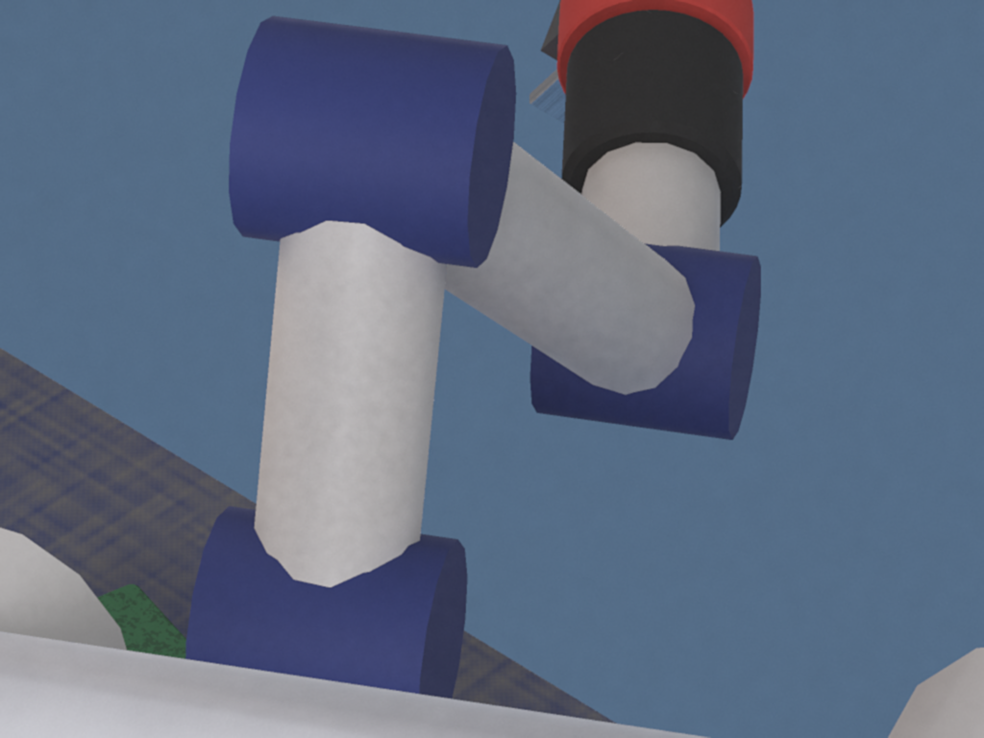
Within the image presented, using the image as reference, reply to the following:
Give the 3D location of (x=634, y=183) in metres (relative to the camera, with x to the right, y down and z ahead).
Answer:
(0.049, -0.064, 1.563)

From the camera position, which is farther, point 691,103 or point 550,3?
point 550,3

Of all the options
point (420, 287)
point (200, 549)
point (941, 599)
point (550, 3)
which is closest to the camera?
point (420, 287)

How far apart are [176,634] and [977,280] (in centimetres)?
175.8

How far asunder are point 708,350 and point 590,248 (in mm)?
124

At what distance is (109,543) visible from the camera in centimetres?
162.1

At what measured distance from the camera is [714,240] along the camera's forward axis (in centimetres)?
156.5

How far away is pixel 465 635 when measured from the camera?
1.58 meters

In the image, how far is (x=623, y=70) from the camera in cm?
159.3

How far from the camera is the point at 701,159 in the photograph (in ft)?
5.19

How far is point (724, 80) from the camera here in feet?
5.26

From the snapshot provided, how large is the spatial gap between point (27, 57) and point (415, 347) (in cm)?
221.9

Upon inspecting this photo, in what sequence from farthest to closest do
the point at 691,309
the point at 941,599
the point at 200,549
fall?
the point at 941,599 > the point at 200,549 > the point at 691,309

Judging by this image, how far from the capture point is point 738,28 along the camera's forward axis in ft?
5.32

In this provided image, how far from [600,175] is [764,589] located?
4.625 feet

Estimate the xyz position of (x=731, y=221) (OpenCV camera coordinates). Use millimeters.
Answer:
(175, -108, 3288)

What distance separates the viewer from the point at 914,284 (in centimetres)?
322.7

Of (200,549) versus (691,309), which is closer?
(691,309)

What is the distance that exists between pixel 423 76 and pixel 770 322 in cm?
195.4

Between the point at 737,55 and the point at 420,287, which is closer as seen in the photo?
the point at 420,287

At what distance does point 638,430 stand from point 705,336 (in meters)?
1.58

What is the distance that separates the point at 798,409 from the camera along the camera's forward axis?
10.215 ft

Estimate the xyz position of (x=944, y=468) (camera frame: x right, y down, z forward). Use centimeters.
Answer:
(30.7, 6.8, 306.3)
